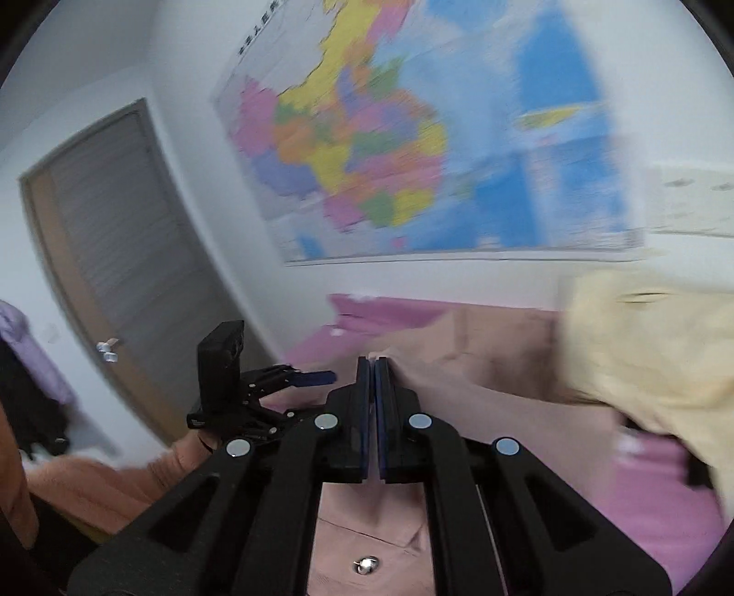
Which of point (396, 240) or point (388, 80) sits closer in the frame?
point (388, 80)

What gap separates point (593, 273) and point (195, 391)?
1.71m

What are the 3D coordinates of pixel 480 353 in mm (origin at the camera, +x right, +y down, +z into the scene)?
(174, 78, 403)

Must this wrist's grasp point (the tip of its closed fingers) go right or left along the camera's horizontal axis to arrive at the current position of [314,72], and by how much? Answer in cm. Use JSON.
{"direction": "left", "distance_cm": 9.5}

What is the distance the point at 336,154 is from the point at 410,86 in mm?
209

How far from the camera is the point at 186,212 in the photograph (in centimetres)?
122.2

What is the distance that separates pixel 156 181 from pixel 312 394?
148.2 centimetres

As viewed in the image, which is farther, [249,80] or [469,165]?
[249,80]

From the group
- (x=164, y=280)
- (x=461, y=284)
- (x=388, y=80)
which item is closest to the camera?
(x=388, y=80)

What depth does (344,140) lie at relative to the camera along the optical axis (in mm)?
447

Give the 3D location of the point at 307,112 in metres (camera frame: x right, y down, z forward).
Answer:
(-0.115, -0.372, 0.458)

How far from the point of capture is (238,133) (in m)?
0.65

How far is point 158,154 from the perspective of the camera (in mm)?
1059

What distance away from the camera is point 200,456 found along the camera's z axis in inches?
9.24

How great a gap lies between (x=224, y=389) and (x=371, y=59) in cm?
49.2

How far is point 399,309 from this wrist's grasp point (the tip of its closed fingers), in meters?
0.48

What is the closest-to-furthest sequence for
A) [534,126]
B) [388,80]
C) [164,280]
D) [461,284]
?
1. [534,126]
2. [388,80]
3. [461,284]
4. [164,280]

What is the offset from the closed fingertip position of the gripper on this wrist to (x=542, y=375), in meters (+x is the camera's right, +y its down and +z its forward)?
(0.224, 0.057, 0.173)

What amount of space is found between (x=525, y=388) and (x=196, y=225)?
154.7 centimetres

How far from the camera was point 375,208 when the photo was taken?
0.50 m

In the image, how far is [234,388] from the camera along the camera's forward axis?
28.1 centimetres

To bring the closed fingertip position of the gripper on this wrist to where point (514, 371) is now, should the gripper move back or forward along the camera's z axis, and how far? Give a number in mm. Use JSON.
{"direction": "forward", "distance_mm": 209}

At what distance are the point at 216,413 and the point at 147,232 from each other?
136.4cm

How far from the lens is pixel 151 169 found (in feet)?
3.45

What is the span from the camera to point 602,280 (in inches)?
9.93

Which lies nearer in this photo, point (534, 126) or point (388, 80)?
point (534, 126)

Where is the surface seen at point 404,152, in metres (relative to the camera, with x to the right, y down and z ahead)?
(0.060, -0.228, 0.388)
